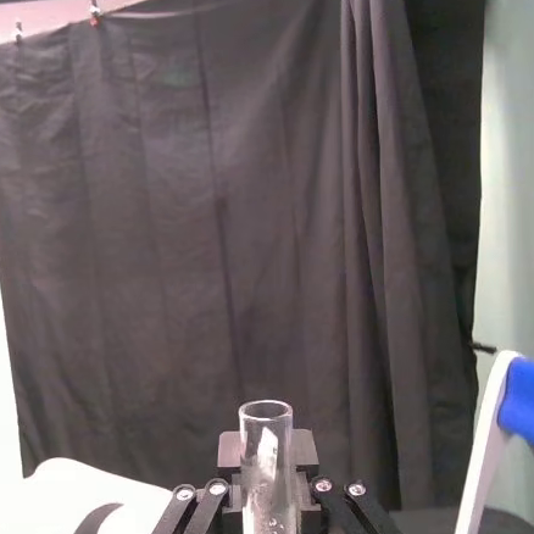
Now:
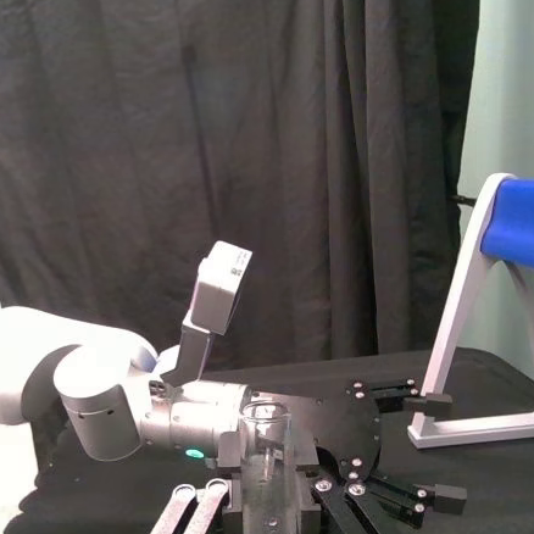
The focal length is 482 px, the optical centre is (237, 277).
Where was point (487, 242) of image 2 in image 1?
[503, 417]
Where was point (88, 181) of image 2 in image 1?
[119, 312]
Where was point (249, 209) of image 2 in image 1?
[270, 346]
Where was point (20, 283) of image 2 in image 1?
[41, 408]
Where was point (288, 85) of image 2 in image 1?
[309, 236]
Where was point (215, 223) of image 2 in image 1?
[236, 359]
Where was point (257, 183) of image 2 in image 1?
[279, 322]
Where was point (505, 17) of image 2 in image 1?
[504, 186]
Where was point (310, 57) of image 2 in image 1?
[330, 214]
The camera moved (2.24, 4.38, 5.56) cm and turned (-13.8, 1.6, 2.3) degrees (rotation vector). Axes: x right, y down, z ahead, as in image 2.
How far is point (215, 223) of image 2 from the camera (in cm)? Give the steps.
Same point in image 1: (236, 359)
Lens distortion: small
With the camera's turn undone = (236, 359) rotated by (13.8, -1.6, -2.3) degrees = (223, 242)
Disparity in y = 242 − 223 = 19 px
Pixels from centre = 242 − 277 = -35 px
Depth = (focal length × move down − pixels from centre × move ahead) ÷ disparity = (482 × 4.38 − (-35) × 5.56) ÷ 19 = (2111.16 − (-194.6)) ÷ 19 = 2305.76 ÷ 19 = 121.4 cm
